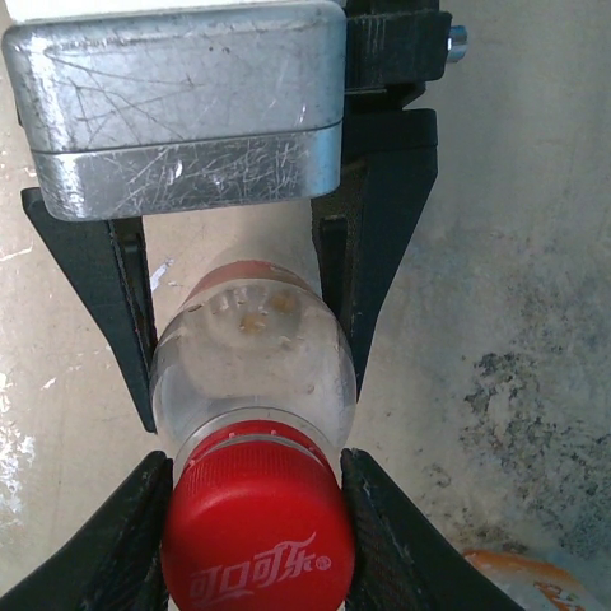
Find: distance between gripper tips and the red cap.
1.9 centimetres
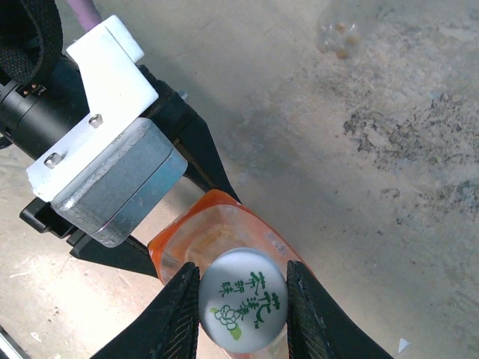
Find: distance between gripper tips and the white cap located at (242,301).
0.7 centimetres
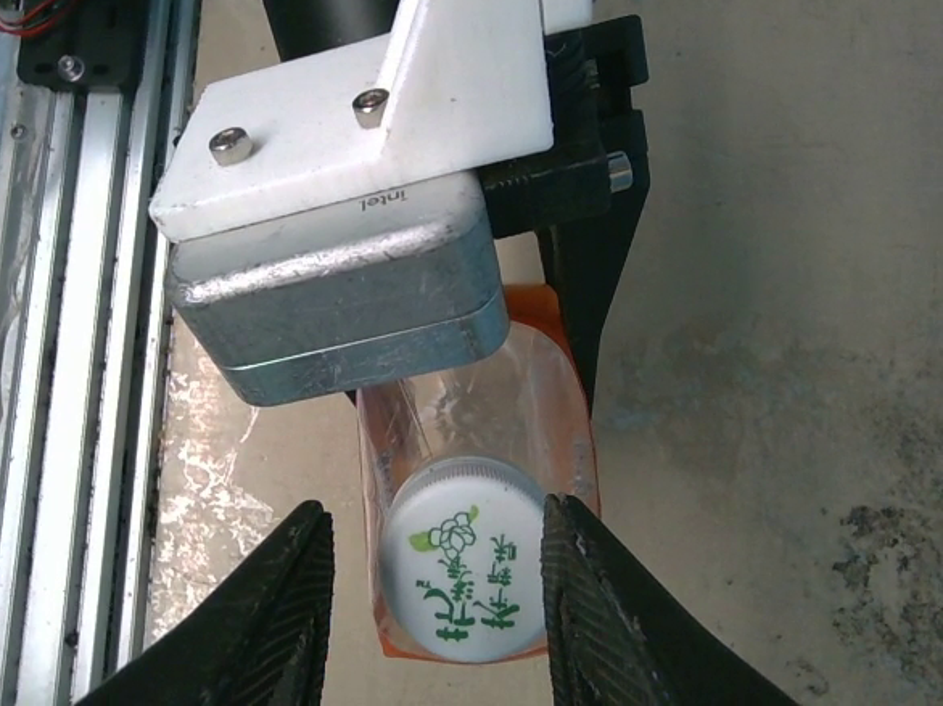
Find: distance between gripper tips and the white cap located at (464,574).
0.9 centimetres
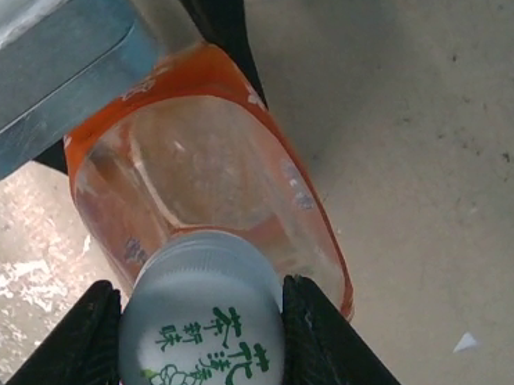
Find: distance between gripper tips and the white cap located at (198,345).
0.6 centimetres
